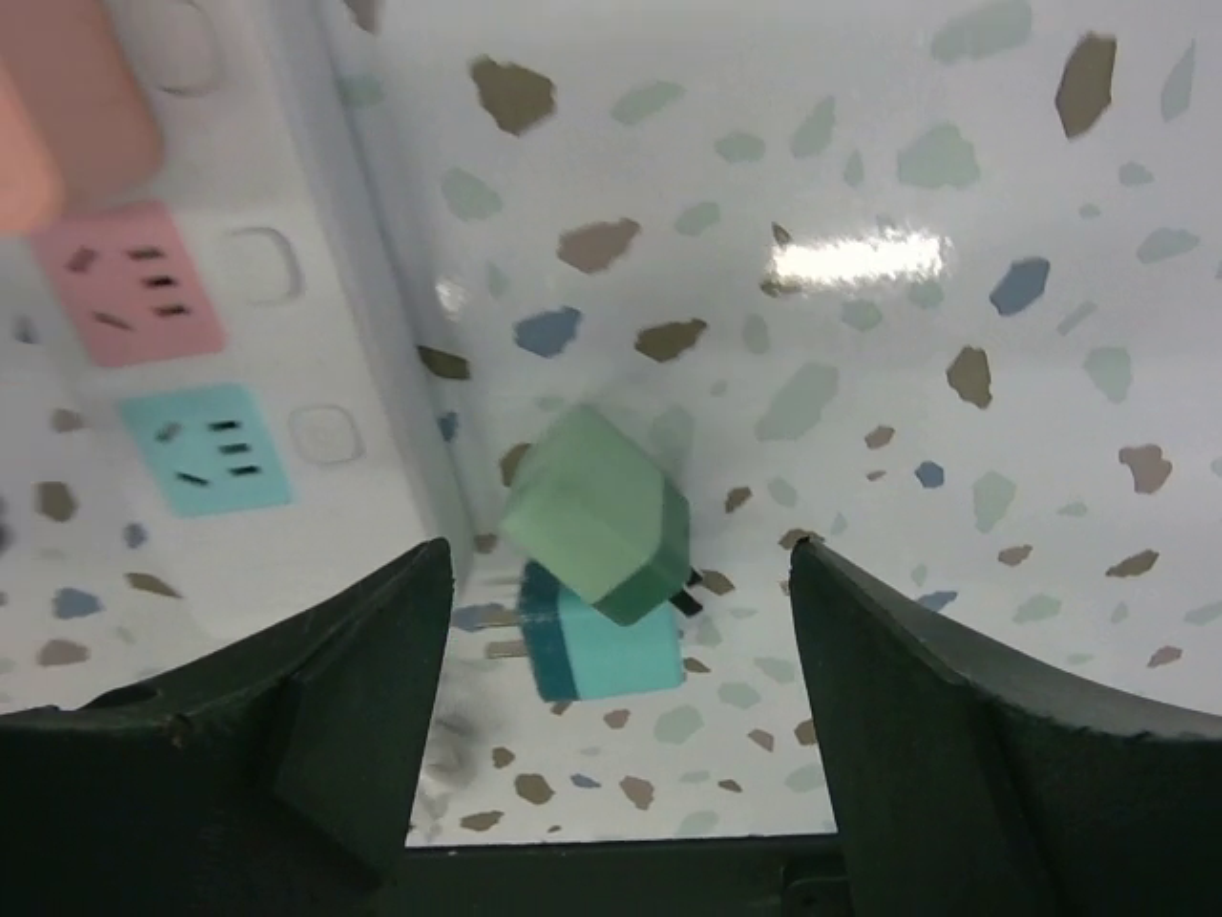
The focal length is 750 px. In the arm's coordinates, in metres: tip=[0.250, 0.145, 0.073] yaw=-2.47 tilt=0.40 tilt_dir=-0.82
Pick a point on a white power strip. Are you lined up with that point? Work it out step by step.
White power strip: pixel (260, 182)
Where the gripper would land: (629, 426)
Gap right in the picture ≈ -0.075 m
Gap up in the picture ≈ 0.067 m
Picture right, in the arm's axes = (cos(yaw), sin(yaw)) = (cos(-2.47), sin(-2.47)) = (-0.783, -0.622)
Picture up, in the arm's axes = (-sin(yaw), cos(yaw)) = (0.622, -0.783)
Move = gap right × picture right + gap up × picture up = -0.075 × (-0.783, -0.622) + 0.067 × (0.622, -0.783) = (0.100, -0.006) m
Goal = tip + move = (0.250, 0.145) + (0.100, -0.006) = (0.350, 0.139) m
Distance to move = √(0.100² + (-0.006)²) = 0.100 m
Lined up (within 0.02 m)? 0.100 ≥ 0.02, so no
